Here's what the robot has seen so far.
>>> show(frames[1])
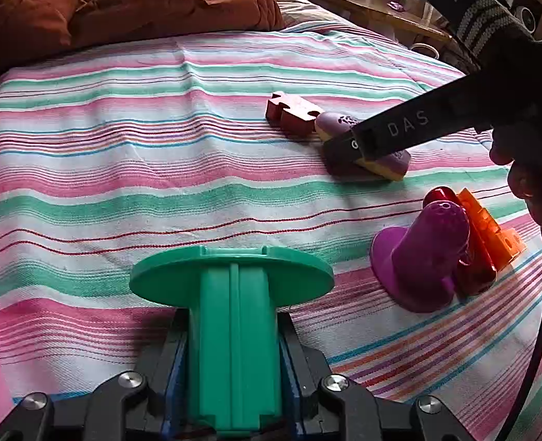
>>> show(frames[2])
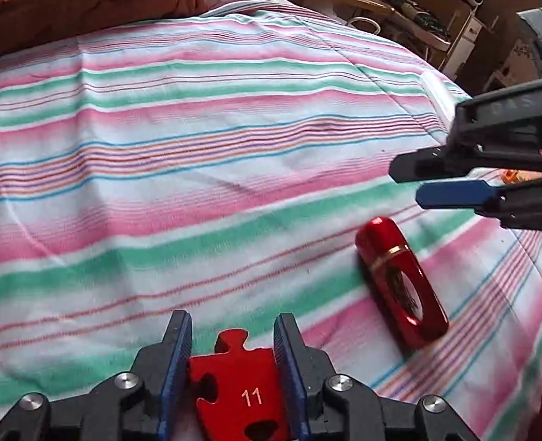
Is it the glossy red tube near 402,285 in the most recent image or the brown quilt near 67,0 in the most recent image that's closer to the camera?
the glossy red tube

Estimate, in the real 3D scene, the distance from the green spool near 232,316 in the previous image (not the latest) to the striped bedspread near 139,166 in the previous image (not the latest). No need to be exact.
124 mm

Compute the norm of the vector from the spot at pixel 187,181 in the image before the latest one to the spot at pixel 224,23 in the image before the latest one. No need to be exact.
317 mm

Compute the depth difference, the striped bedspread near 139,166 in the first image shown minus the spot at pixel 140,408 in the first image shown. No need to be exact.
111 mm

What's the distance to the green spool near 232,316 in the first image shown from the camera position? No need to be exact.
88 mm

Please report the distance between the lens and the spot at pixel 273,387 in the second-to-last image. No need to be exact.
77 mm

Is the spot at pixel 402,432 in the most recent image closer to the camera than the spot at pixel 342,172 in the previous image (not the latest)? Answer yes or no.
yes

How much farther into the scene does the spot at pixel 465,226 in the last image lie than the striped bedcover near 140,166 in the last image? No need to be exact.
59 mm

